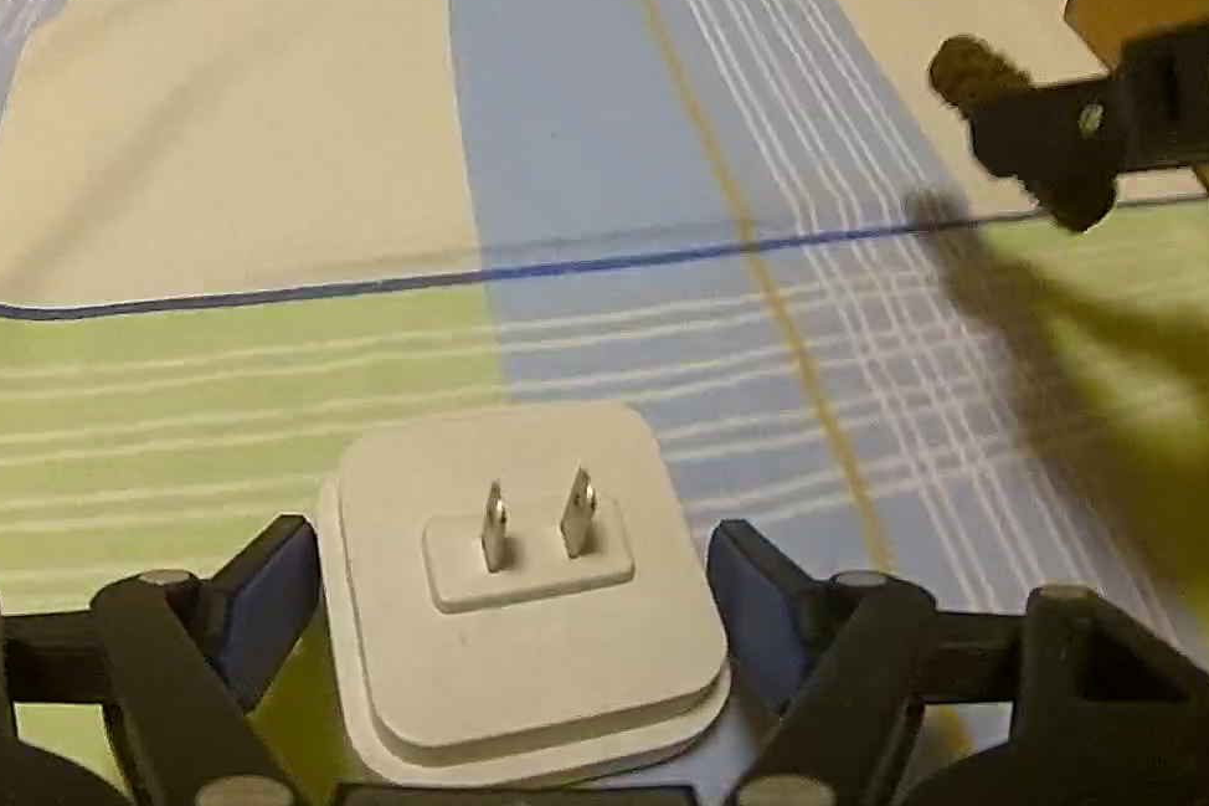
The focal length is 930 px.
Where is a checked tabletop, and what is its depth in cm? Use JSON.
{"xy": [245, 122], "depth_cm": 25.2}
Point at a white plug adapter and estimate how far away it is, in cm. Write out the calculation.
Position in the image: (530, 602)
Opposite edges: (328, 619), (703, 569)
Size in pixels = √((703 − 328)² + (619 − 569)²) = 378 px
Actual size ≈ 5.7 cm
Depth = focal length × actual size / size in pixels = 930 × 5.7 / 378 = 14.0 cm
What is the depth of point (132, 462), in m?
0.181
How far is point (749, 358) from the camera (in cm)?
20.9
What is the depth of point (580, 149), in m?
0.252
